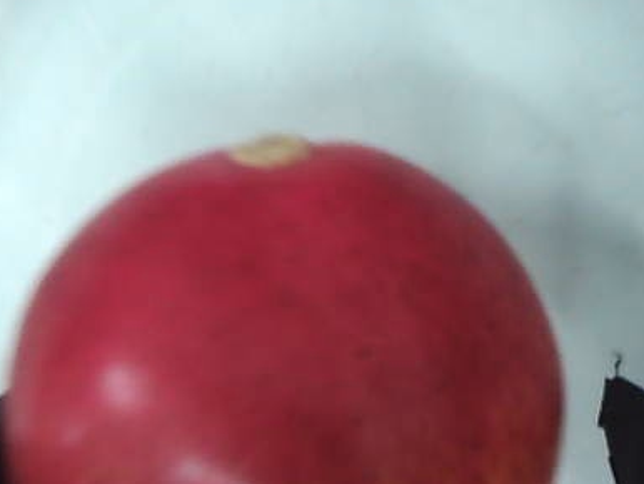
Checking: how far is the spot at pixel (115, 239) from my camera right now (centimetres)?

8.5

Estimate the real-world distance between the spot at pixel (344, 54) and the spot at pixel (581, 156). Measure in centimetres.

4.7

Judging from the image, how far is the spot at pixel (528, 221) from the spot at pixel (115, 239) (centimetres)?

8.2

